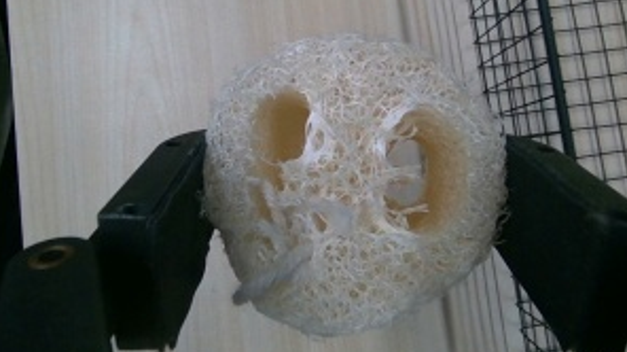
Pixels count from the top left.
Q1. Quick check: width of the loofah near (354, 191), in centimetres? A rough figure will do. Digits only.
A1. 6

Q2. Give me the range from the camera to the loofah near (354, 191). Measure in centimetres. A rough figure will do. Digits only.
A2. 8

